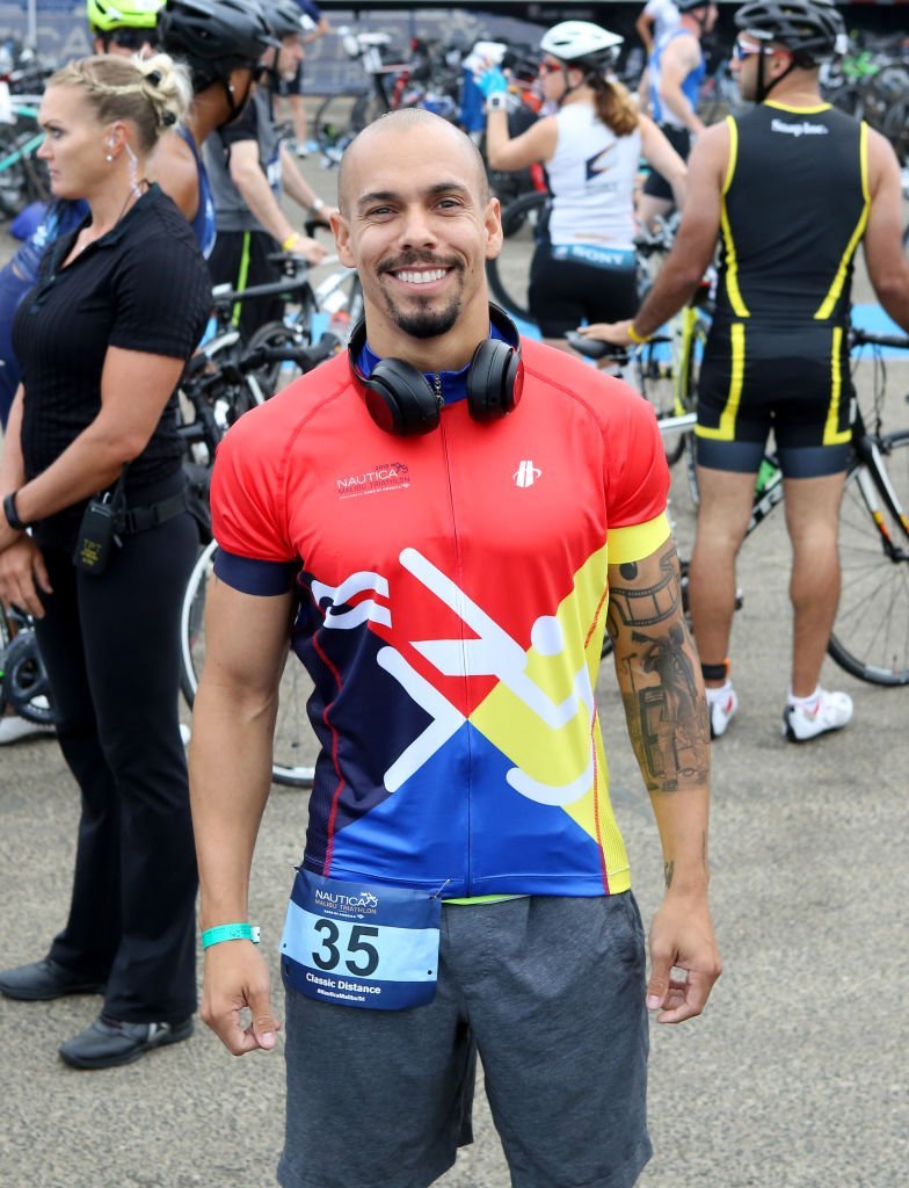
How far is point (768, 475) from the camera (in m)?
5.922
